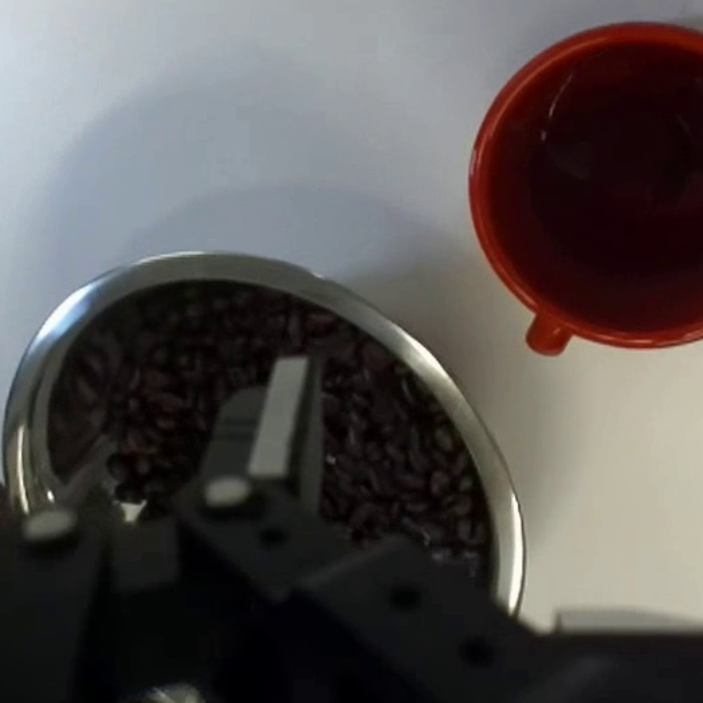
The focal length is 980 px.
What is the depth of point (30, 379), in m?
0.363
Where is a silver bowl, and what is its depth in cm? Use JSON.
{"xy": [212, 263], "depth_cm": 33.0}
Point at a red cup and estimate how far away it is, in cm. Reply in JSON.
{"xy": [635, 250], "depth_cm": 33.6}
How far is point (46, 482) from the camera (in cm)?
38.8
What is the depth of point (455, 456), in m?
0.373
